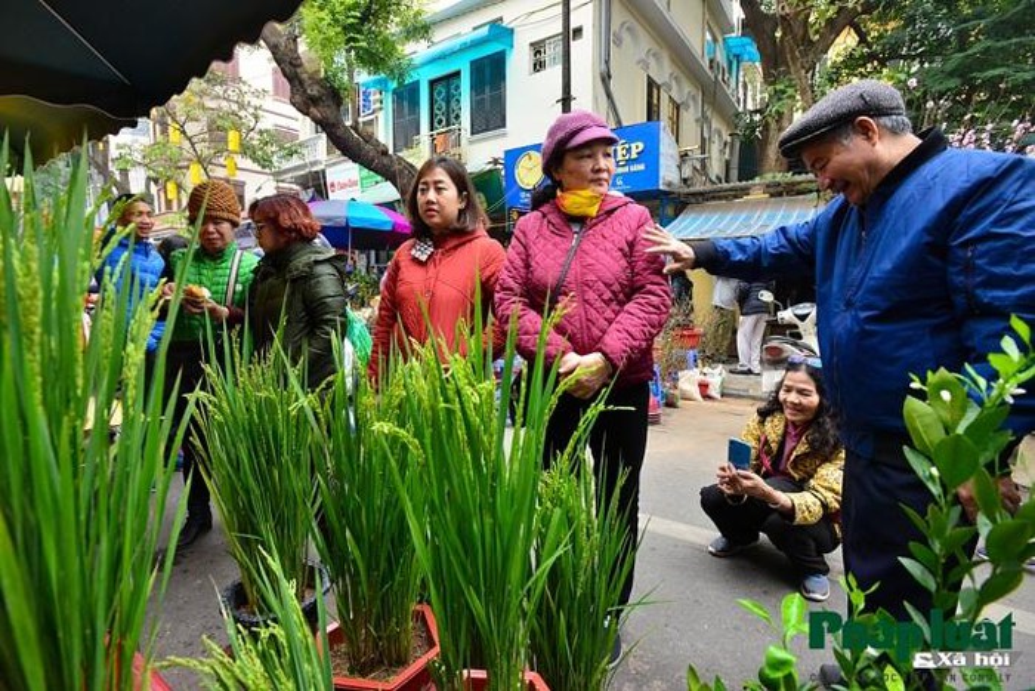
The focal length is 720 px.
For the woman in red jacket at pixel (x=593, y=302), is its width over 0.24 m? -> yes
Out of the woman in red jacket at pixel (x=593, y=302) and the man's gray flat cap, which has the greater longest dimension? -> The woman in red jacket, in real size.
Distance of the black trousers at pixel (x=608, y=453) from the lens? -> Roughly 2.16 m from the viewpoint.
